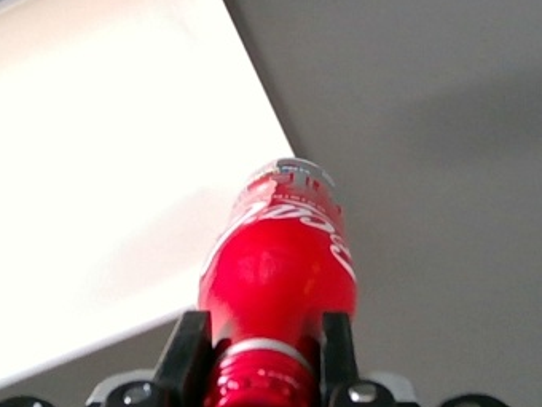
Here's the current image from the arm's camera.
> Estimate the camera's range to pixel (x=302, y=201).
The camera is 20.4cm from pixel (x=302, y=201).
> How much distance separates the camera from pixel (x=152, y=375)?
Roughly 12.6cm.
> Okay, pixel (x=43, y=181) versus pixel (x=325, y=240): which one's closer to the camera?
pixel (x=325, y=240)
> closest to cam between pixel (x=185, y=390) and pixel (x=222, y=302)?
It's pixel (x=185, y=390).
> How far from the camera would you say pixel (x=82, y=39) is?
Pixel (x=82, y=39) sits about 41.7cm away.
